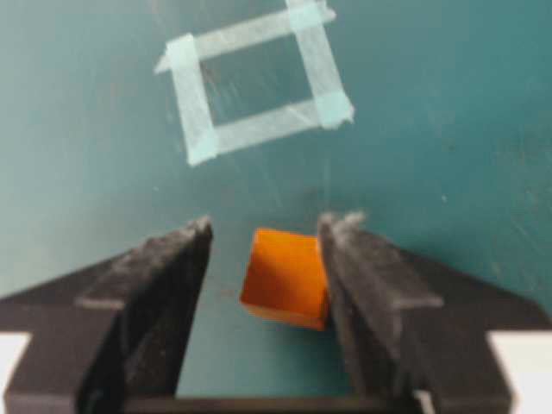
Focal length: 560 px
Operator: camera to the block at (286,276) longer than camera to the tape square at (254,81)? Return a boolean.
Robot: False
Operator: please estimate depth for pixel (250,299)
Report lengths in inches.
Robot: Pixel (250,299) sits about 6.4 inches away.
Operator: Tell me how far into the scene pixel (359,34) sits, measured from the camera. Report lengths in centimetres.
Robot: I'd estimate 22.5 centimetres.
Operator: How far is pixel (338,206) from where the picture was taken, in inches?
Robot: Roughly 7.9 inches.
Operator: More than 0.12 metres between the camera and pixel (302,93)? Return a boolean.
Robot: True
